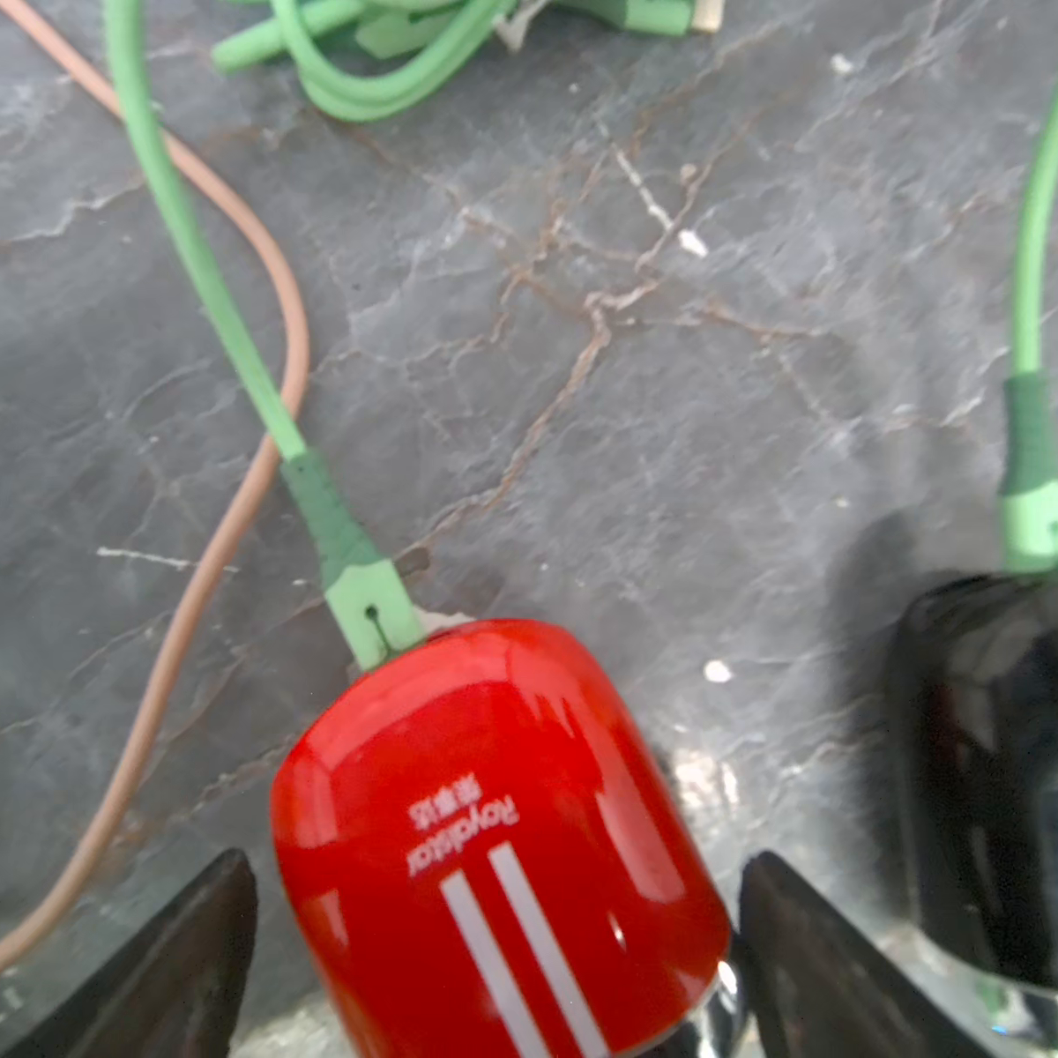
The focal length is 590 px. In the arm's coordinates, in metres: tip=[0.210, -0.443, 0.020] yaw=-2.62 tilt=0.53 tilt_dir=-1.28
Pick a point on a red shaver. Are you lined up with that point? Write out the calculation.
Red shaver: at (502, 894)
Where the gripper would land: (499, 870)
Offset right in the picture ≈ -0.003 m
Offset up in the picture ≈ 0.009 m (measured parallel to the ground, though from here the point appears below the landing spot)
Picture right, in the arm's axes = (cos(yaw), sin(yaw)) = (cos(-2.62), sin(-2.62)) = (-0.867, -0.498)
Picture up, in the arm's axes = (-sin(yaw), cos(yaw)) = (0.498, -0.867)
Move = offset right * picture right + offset up * picture up = -0.003 * (-0.867, -0.498) + 0.009 * (0.498, -0.867) = (0.007, -0.006) m
Goal = tip + move = (0.210, -0.443) + (0.007, -0.006) = (0.217, -0.449) m
Length of the move = sqrt(0.007^2 + (-0.006)^2) = 0.009 m
Lined up (within 0.02 m)? 0.009 < 0.02, so yes
